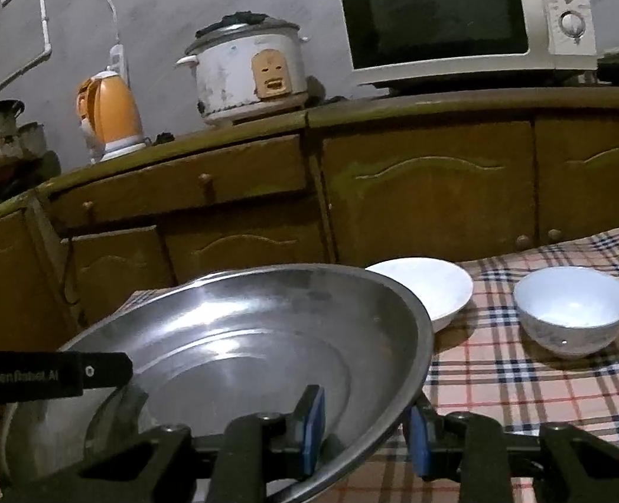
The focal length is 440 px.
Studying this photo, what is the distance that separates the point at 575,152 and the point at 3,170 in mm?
1424

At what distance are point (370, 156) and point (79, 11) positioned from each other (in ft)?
4.596

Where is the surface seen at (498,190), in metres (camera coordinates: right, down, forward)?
(0.326, -0.111, 0.716)

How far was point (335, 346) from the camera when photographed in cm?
21.0

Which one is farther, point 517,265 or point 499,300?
point 517,265

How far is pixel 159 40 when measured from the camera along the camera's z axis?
1318 millimetres

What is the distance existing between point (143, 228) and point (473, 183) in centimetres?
71.3

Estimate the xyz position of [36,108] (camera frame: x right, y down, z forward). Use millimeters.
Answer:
(-1191, -638, 1571)

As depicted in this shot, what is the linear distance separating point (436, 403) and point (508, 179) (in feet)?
1.548

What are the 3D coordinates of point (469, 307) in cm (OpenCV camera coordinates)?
(20.3, 7.0, 53.2)

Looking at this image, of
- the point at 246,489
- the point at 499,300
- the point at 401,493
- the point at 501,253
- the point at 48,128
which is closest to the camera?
the point at 246,489

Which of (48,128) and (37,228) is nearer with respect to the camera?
(37,228)

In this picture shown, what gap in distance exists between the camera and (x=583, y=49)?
0.629 metres

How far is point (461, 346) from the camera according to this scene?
467 millimetres

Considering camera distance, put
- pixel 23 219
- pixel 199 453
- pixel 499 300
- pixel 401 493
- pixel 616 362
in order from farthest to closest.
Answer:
pixel 23 219
pixel 499 300
pixel 616 362
pixel 401 493
pixel 199 453

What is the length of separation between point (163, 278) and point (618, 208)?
3.190 feet

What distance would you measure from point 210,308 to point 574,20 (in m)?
0.787

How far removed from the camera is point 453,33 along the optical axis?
2.322 ft

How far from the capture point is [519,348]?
0.438 meters

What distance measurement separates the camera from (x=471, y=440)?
3.19 inches

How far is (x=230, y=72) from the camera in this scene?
934 mm

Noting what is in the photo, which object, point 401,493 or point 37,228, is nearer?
point 401,493

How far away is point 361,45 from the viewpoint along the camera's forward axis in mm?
771
